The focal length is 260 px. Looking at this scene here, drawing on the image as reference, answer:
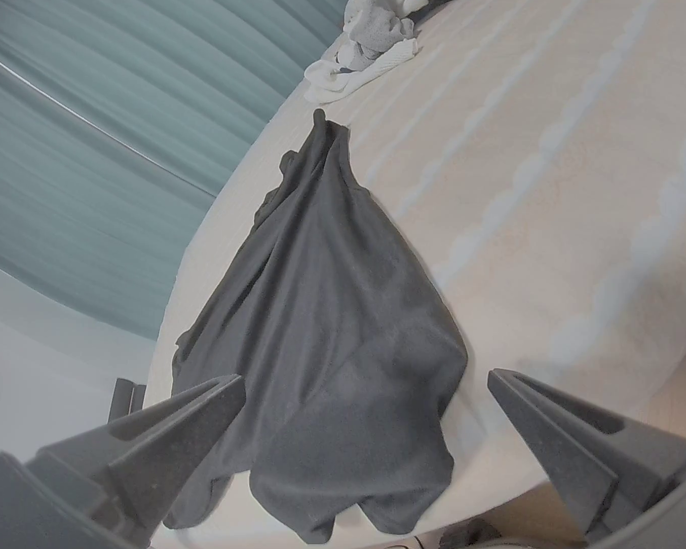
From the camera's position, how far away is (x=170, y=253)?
5.883 ft

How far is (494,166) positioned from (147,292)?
2.50 meters

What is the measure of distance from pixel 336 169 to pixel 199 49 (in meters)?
1.57

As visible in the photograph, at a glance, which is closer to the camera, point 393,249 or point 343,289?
point 393,249

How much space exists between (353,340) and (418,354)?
0.05m

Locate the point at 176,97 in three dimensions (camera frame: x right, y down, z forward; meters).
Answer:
(-0.996, -0.997, 1.174)

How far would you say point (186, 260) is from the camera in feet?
3.98

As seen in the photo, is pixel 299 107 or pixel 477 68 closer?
pixel 477 68

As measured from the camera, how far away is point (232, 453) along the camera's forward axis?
0.23 m

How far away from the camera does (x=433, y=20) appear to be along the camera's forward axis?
1.008 ft

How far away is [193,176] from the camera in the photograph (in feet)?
4.95

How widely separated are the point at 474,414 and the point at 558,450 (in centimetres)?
6.6

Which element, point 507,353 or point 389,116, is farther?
point 389,116

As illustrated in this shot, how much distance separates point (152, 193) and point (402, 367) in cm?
195.7

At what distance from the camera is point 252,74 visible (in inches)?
48.50

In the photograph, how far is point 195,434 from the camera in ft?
0.22

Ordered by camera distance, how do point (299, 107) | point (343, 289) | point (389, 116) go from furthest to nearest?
point (299, 107)
point (389, 116)
point (343, 289)

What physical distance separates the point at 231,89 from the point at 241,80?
8.2cm

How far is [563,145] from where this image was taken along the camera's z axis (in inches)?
4.37

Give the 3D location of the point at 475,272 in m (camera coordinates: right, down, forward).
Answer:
(0.073, 0.000, 0.135)

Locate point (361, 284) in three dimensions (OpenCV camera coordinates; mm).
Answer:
(13, 7, 185)

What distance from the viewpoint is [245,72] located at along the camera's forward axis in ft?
3.98

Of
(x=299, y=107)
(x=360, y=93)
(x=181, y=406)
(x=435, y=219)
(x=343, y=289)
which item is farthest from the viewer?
(x=299, y=107)
